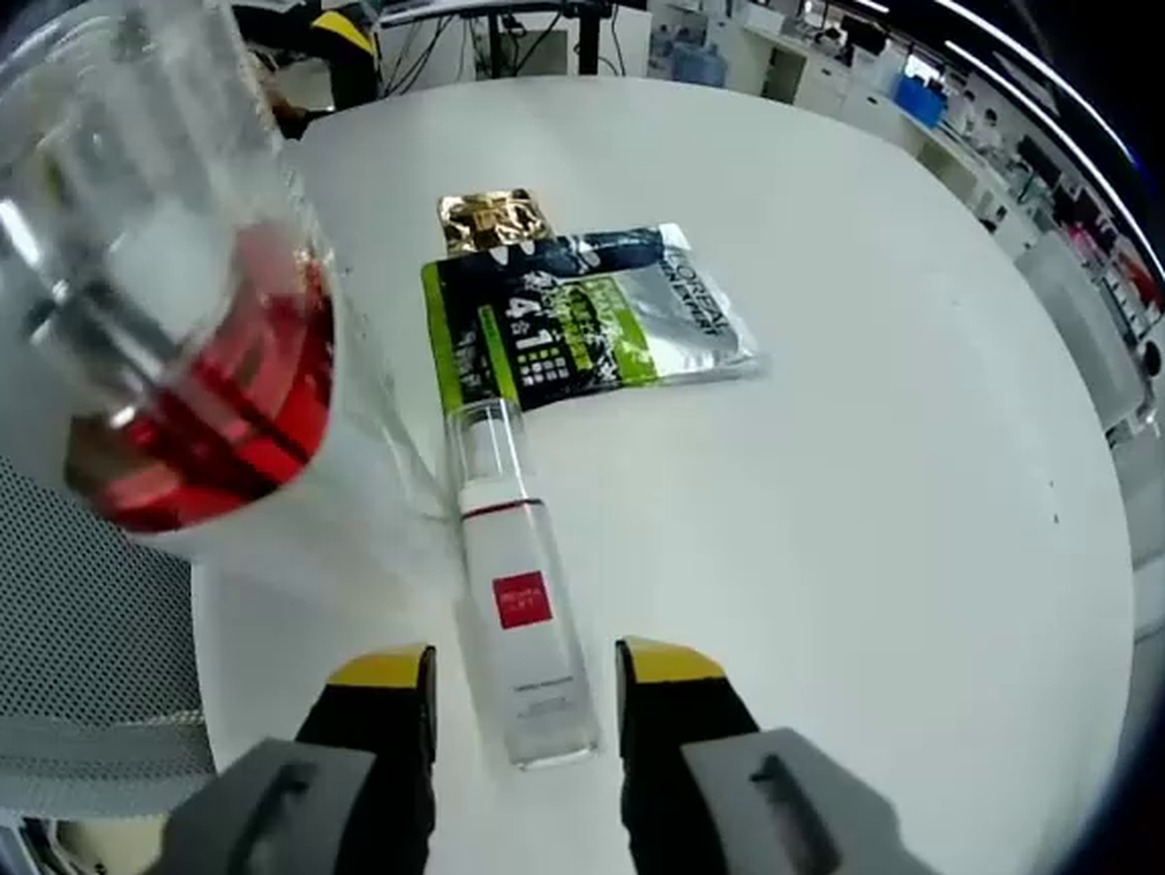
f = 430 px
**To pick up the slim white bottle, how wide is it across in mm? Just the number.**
27

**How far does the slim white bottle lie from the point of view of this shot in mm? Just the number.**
112

